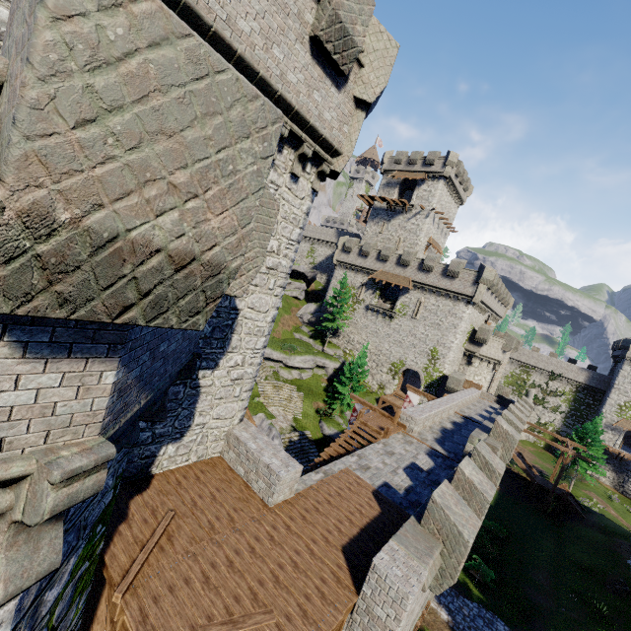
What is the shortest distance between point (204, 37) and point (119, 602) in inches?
414

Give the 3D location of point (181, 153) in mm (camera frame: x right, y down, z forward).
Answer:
(-794, -964, 1876)

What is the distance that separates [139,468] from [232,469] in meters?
2.71

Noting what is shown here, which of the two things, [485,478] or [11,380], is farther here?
[485,478]

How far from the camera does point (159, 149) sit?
178 centimetres

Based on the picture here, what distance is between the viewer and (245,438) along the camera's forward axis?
33.0 ft

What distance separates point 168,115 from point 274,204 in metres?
3.86

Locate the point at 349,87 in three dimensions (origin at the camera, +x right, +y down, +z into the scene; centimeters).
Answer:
(98, -655, 905)

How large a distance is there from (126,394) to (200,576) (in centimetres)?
564

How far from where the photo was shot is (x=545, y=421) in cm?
5794

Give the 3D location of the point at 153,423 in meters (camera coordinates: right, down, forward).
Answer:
(-4.21, 2.80, 8.19)

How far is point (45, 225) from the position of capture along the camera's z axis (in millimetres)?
1552

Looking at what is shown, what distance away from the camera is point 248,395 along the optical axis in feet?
35.2

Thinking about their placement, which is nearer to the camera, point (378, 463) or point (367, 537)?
point (367, 537)

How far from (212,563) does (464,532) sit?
614 centimetres

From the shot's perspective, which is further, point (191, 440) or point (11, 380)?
point (191, 440)

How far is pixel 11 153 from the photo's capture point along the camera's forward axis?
138 centimetres

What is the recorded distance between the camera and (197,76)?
1.81m

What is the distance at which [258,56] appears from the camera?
684 centimetres

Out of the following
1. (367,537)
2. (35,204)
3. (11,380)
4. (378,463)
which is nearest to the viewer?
(35,204)

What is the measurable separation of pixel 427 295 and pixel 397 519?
31.4m

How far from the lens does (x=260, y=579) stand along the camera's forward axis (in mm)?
6789

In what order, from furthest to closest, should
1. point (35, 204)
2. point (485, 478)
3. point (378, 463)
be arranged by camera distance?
point (378, 463), point (485, 478), point (35, 204)
